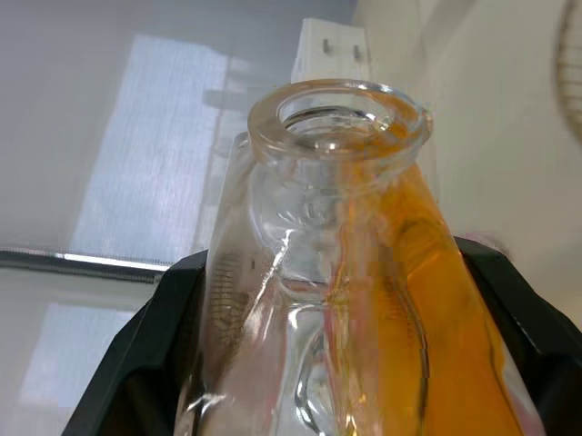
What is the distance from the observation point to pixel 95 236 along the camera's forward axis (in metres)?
0.743

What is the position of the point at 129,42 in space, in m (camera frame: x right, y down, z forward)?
(-0.377, -0.421, 0.865)

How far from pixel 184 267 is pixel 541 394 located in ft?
0.234

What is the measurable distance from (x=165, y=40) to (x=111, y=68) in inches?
5.90

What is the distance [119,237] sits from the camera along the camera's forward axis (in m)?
0.746

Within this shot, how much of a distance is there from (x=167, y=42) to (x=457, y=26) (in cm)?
77.0

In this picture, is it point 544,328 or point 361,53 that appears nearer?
point 544,328

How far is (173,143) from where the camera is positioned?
2.669 ft

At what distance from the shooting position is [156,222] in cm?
76.4

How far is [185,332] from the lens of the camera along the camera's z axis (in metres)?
0.065

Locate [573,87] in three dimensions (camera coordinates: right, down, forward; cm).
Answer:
(14.7, -6.6, 18.0)

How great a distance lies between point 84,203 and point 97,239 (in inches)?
3.48

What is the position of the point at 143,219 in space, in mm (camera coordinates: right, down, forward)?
(-301, 7, 761)

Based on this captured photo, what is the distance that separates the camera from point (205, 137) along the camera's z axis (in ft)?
2.723

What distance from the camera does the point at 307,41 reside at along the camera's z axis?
0.545 metres

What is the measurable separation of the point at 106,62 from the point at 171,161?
29.5cm

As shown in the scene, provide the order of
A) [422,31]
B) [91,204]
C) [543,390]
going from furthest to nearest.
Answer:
[91,204]
[422,31]
[543,390]

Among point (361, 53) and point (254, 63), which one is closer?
point (361, 53)

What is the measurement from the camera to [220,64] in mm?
890

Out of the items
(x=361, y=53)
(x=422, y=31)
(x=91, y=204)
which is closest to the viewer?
(x=422, y=31)

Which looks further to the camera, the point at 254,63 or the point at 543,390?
the point at 254,63

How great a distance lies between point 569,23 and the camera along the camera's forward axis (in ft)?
0.609

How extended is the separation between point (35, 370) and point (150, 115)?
553mm
